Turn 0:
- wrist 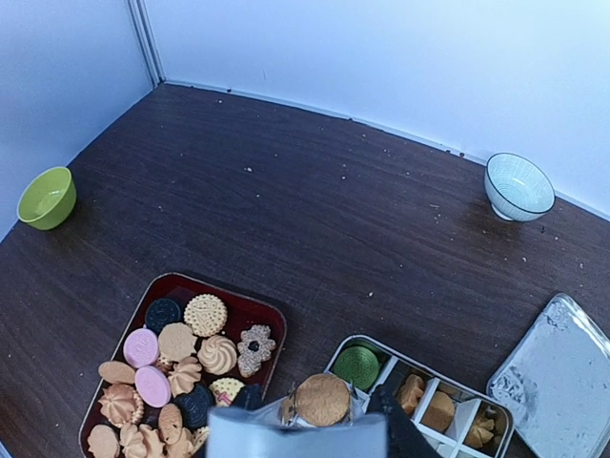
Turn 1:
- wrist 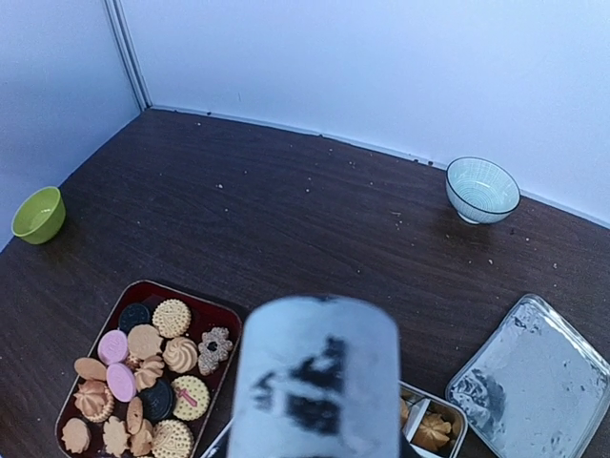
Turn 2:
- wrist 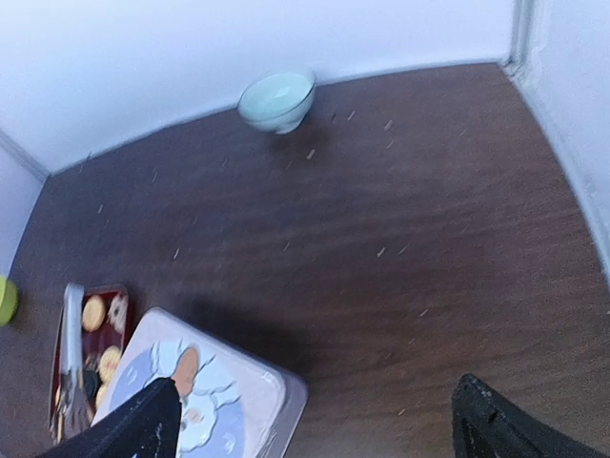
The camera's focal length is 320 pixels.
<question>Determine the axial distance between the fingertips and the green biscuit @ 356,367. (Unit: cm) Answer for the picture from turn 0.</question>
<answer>13.4 cm.</answer>
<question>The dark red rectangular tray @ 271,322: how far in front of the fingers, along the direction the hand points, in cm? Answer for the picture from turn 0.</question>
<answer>19.4 cm.</answer>
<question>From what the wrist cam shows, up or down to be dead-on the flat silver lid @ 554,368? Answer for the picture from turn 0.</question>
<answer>Down.</answer>
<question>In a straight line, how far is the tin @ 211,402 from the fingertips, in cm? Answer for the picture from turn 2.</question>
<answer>18.6 cm.</answer>
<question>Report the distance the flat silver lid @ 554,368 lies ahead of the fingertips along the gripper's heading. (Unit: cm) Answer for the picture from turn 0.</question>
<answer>12.9 cm.</answer>
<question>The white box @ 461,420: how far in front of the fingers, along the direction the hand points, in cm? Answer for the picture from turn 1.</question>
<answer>7.9 cm.</answer>
